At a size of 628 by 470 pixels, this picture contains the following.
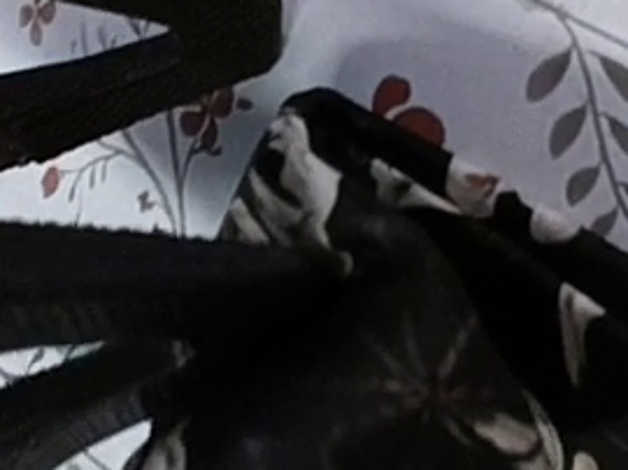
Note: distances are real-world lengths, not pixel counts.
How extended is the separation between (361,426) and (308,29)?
0.067 meters

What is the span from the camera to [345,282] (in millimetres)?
75

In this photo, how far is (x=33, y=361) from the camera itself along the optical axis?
17.8cm

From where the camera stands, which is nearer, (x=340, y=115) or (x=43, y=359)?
(x=340, y=115)

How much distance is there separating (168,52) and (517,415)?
77mm

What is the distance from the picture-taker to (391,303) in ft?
0.219

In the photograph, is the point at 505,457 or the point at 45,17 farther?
the point at 45,17

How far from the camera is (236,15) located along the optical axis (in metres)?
0.108

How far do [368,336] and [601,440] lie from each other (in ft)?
0.112

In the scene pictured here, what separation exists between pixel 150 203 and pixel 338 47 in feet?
0.159

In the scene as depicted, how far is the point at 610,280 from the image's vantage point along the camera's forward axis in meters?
0.084

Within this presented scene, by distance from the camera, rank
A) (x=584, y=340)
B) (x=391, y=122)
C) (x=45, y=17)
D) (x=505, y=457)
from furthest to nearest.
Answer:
1. (x=45, y=17)
2. (x=391, y=122)
3. (x=584, y=340)
4. (x=505, y=457)

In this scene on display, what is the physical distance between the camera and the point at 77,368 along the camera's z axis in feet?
0.288

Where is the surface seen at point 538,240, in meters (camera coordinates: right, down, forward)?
(0.026, 0.000, 0.089)

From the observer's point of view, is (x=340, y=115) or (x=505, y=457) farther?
(x=340, y=115)

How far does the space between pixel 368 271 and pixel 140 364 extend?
0.095ft

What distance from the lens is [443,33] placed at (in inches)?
3.85

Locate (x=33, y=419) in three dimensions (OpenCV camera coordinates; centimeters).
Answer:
(-3.3, 2.0, 8.7)

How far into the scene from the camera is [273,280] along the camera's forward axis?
77 mm

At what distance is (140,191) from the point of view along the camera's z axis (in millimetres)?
140

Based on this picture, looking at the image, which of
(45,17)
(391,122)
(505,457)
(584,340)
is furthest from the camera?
(45,17)

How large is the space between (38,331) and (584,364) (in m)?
0.057

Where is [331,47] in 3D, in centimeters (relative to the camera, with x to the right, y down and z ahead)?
(0.2, -2.6, 10.9)
